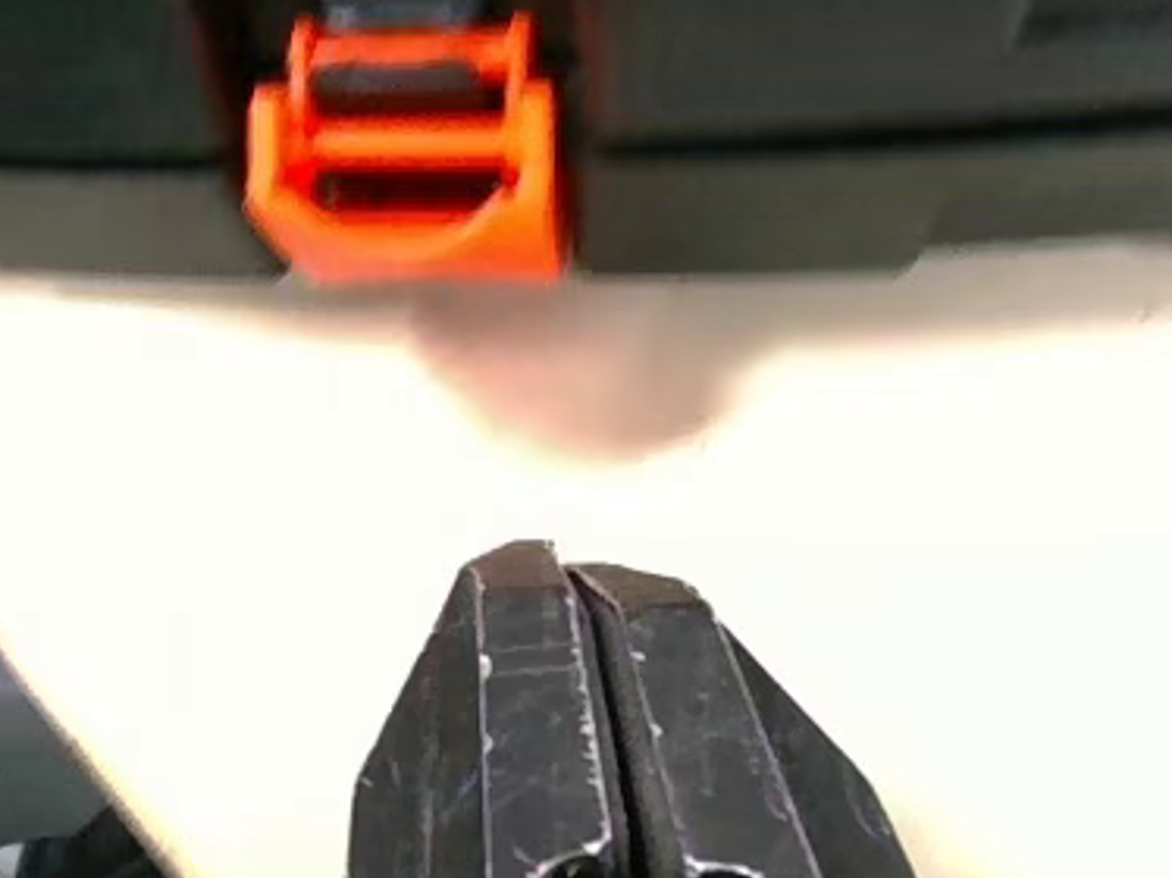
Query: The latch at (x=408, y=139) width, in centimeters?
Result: Probably around 2.9 cm.
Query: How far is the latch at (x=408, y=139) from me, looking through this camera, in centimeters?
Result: I'd estimate 11.3 cm.
